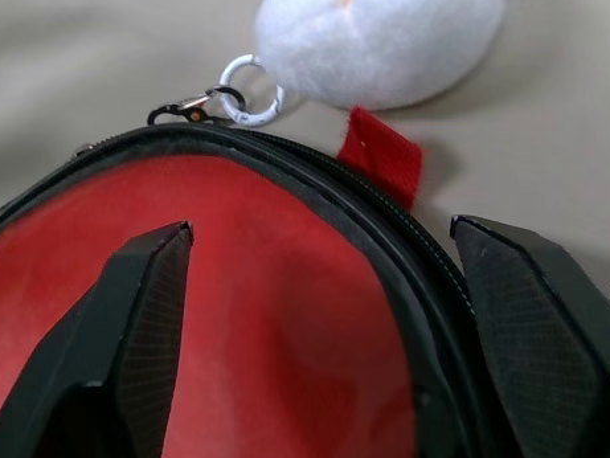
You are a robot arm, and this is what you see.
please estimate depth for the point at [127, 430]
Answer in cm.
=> The camera is 6.4 cm from the point at [127, 430].
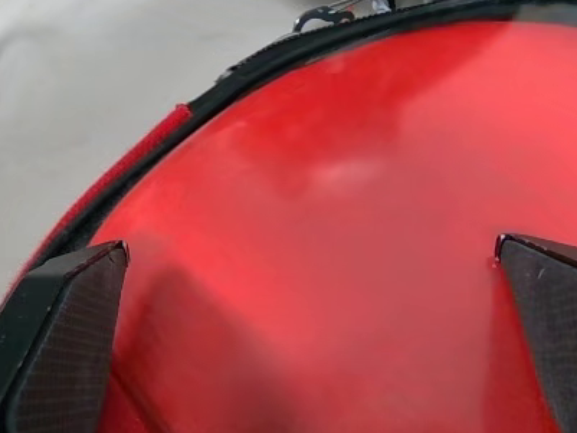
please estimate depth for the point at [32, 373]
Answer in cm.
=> The camera is 6.2 cm from the point at [32, 373].
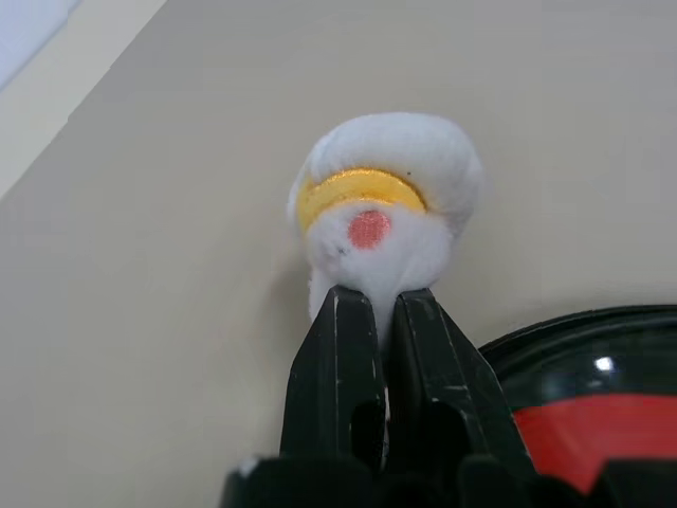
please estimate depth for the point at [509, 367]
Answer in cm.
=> The camera is 10.9 cm from the point at [509, 367].
